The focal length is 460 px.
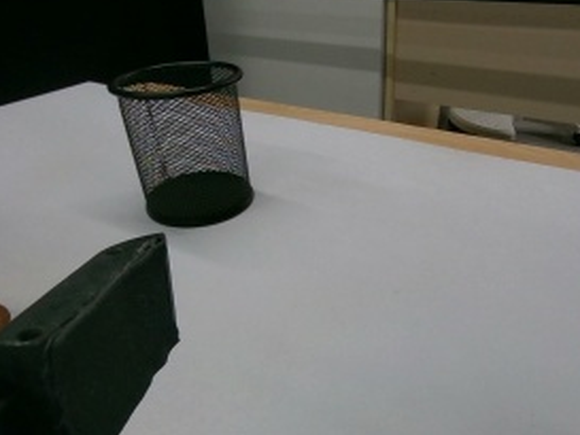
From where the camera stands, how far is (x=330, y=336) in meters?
0.24

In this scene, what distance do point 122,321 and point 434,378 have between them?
17.0 cm

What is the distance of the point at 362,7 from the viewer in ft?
4.68

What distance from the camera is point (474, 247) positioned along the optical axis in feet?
0.96

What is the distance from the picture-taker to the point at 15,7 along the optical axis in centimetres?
138.2

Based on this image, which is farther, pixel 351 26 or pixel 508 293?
pixel 351 26

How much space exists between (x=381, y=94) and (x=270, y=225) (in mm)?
1302

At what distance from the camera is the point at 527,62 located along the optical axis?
4.102ft

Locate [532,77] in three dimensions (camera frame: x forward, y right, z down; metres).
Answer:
(1.262, 0.696, -0.405)

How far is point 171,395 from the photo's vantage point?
214mm

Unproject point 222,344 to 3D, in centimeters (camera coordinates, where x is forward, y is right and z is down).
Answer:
(23.8, -3.4, 6.5)

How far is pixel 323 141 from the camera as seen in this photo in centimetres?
47.2

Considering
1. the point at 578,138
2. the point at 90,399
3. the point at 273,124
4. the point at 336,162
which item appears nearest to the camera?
the point at 90,399

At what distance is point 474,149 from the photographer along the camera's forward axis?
48.0 centimetres

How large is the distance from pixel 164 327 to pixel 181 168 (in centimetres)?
24.2

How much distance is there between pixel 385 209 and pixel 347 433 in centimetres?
19.1

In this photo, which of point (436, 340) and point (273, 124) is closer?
point (436, 340)

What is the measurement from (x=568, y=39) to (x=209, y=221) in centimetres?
124.4

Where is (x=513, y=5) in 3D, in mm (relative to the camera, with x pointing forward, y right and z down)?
(1199, 607, -580)

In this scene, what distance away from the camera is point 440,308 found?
247mm

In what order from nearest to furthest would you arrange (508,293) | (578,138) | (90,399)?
(90,399), (508,293), (578,138)

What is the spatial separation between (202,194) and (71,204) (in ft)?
0.40

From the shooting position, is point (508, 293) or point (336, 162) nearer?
point (508, 293)
